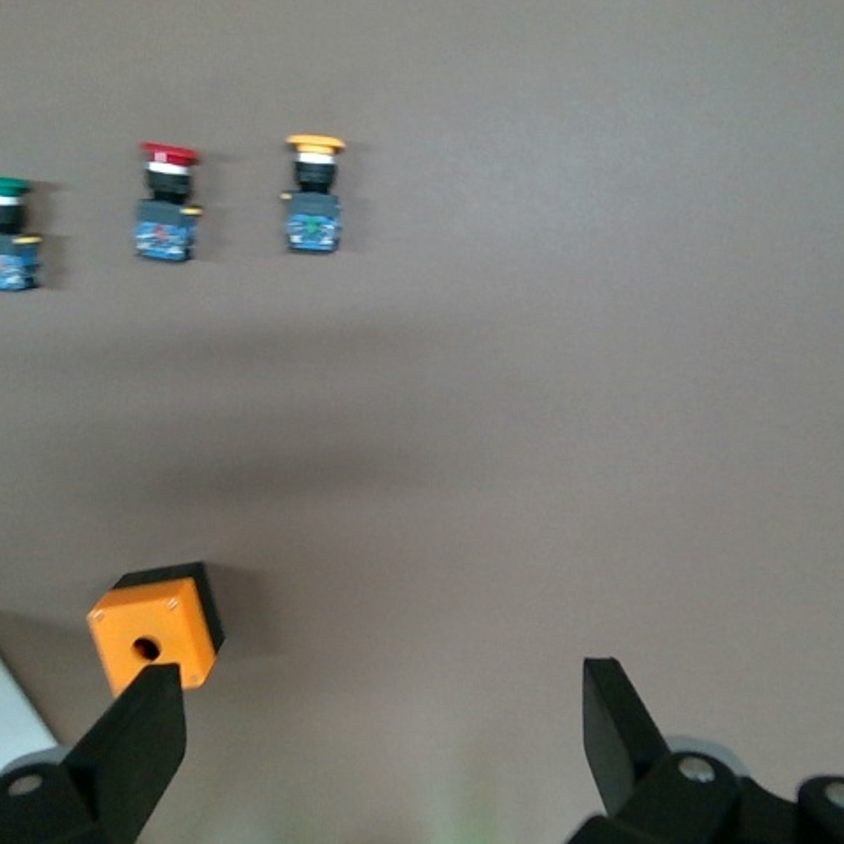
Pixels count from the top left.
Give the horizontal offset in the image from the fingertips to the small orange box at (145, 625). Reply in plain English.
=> Compared with the fingertips, the small orange box at (145, 625) sits off to the side by 20 centimeters to the left.
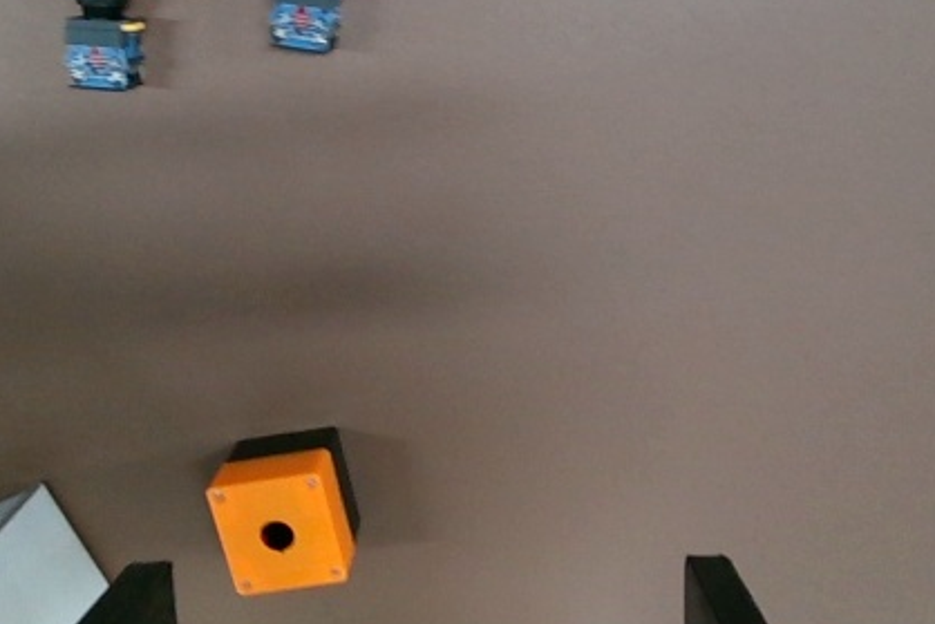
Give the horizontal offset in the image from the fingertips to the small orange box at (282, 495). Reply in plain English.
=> Compared with the fingertips, the small orange box at (282, 495) sits off to the side by 11 centimeters to the left.
